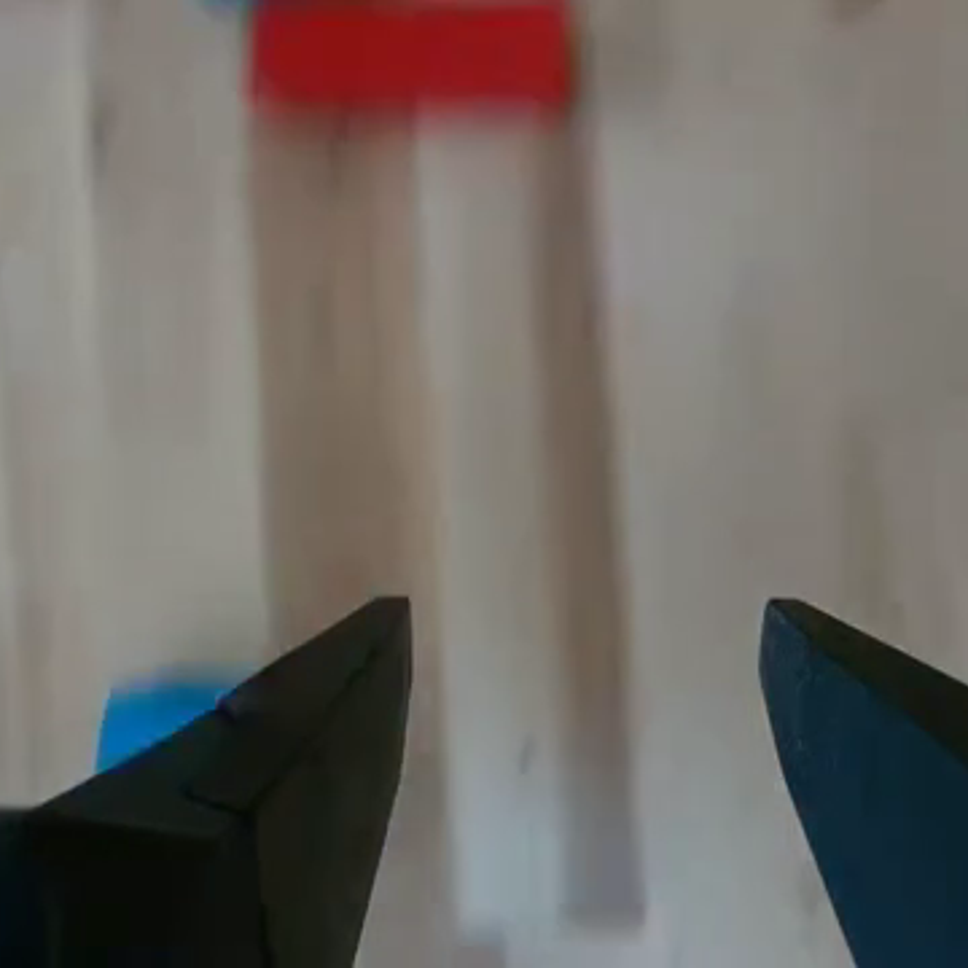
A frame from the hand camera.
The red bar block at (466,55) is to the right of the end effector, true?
No

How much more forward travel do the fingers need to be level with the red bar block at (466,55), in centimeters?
That'd be 12.4 centimeters.

